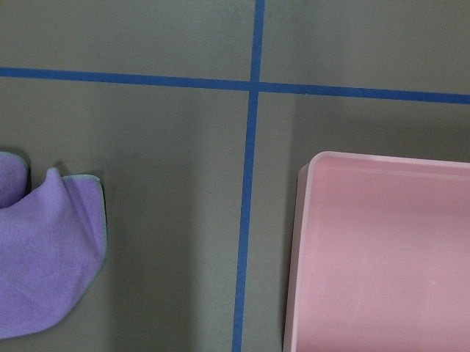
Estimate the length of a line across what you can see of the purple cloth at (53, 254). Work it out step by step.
Physical size ~ 16.9 cm
Edges: (53, 168), (53, 325)
Size in the image = 325 - 168 = 157 px
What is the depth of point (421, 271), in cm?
36.1
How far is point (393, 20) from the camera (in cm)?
35.8
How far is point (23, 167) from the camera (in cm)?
36.0
